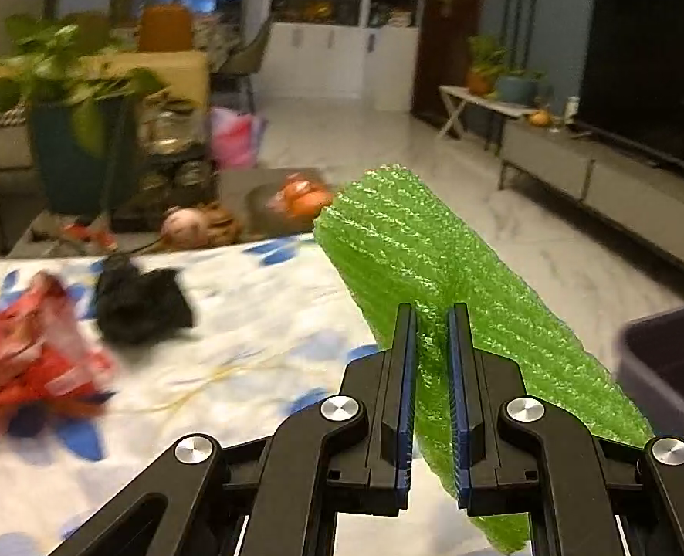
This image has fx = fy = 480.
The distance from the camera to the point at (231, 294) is 408 mm.
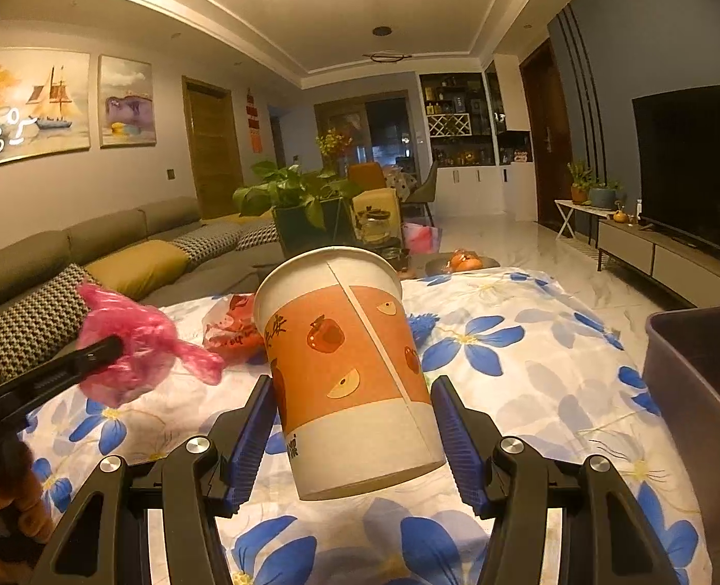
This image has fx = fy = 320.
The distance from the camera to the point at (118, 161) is 1631 mm.
